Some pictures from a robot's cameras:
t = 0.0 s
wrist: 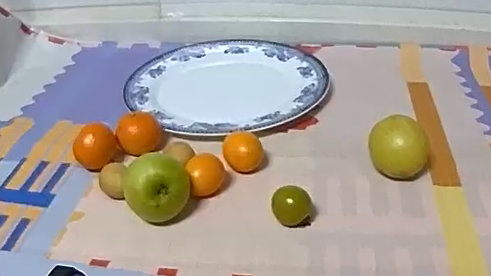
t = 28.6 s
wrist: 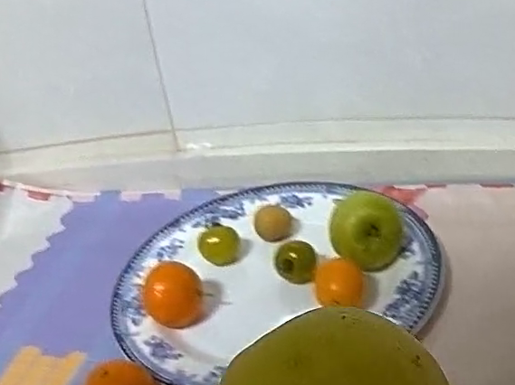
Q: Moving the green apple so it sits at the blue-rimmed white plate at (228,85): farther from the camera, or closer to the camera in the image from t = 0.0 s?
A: farther
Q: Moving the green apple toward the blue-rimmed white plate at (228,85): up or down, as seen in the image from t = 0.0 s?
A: up
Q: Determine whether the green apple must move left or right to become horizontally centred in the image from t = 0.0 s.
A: right
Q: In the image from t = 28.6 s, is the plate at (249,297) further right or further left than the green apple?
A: left
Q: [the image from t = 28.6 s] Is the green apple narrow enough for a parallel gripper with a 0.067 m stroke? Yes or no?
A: yes
